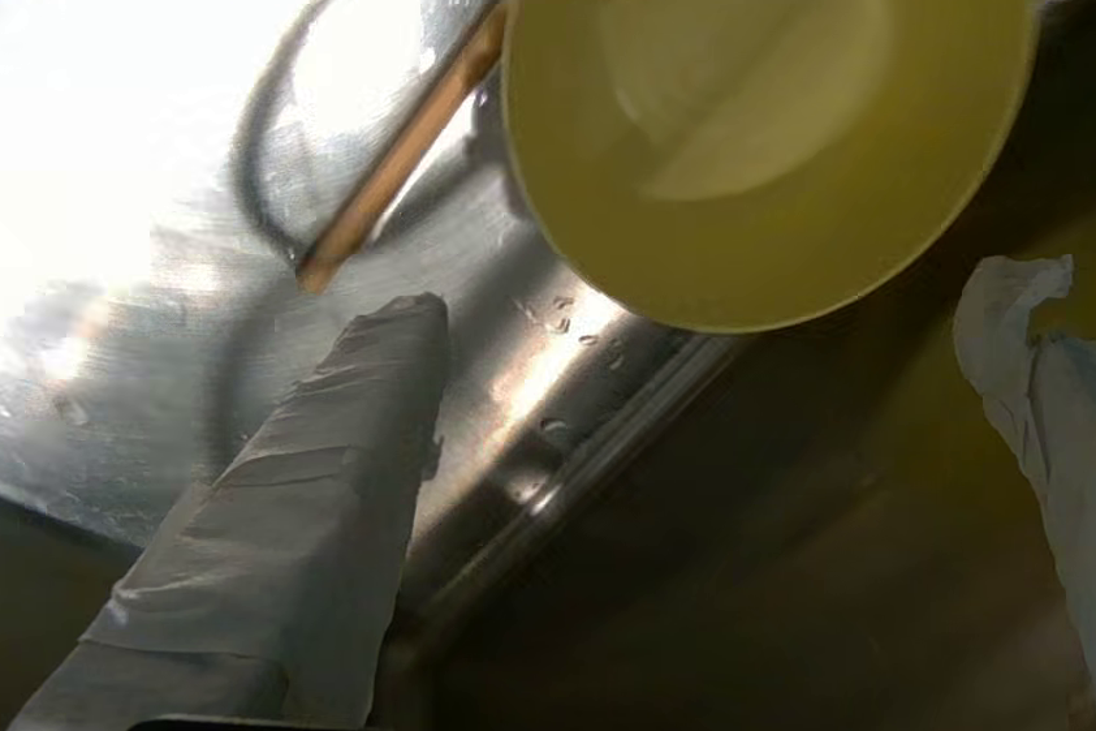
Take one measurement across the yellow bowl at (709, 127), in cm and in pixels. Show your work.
Physical size ≈ 11.8 cm
Opposite edges: (503, 127), (1012, 127)
Size in pixels = 1012 - 503 = 509 px
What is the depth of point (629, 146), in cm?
22.1
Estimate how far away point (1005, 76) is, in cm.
19.2
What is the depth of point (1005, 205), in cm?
22.0
